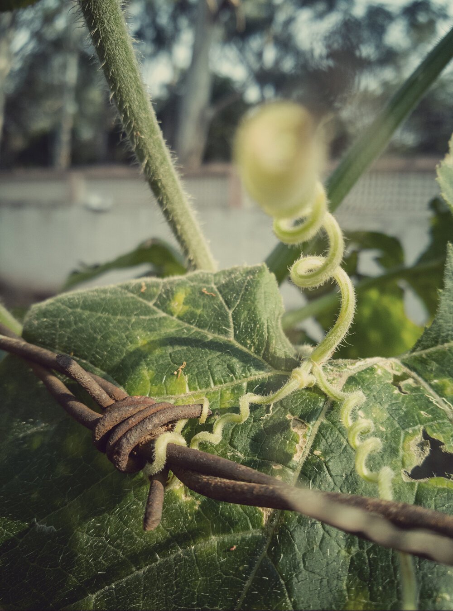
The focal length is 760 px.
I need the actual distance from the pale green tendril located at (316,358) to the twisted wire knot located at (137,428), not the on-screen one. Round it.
0.04 m
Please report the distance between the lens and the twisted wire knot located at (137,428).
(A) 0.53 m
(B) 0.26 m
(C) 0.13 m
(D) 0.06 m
C
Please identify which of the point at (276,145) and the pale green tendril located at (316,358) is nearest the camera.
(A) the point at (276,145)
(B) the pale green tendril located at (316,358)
A
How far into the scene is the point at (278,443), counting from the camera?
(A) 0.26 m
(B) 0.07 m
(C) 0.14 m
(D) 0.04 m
C
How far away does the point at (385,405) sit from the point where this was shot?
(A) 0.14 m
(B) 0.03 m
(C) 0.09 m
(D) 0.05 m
A
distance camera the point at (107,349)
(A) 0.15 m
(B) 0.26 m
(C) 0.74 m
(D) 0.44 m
A
